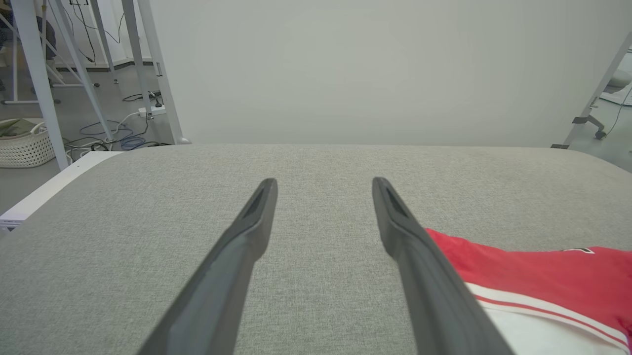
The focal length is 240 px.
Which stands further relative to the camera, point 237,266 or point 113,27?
point 113,27

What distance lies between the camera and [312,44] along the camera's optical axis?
0.581m

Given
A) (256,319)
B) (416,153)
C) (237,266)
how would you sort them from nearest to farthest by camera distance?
(237,266) < (256,319) < (416,153)

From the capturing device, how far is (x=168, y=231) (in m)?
0.263

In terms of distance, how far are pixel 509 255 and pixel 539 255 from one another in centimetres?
3.8

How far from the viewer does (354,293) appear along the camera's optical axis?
21.6 cm

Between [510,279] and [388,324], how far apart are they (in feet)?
0.441

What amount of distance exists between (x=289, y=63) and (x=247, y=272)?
2.019 ft

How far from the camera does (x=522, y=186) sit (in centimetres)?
36.9

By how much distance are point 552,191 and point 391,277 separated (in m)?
0.334

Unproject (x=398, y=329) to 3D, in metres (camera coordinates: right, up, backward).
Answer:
(0.068, -0.131, -0.194)

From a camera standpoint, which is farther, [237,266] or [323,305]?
[323,305]

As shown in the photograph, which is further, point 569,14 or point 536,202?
point 569,14

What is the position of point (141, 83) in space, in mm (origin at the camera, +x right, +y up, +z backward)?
(-1003, 497, -1357)

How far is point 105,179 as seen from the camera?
0.352 meters

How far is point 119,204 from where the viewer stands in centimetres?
30.1

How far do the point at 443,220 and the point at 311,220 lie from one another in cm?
16.1

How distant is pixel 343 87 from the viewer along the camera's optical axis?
2.097ft

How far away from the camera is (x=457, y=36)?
22.36 inches

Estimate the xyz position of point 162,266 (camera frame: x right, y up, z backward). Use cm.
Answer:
(-14.8, -9.4, -22.8)

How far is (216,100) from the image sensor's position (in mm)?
660

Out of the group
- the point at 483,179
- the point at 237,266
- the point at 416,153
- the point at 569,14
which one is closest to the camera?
the point at 237,266

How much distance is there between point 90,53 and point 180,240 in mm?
2886
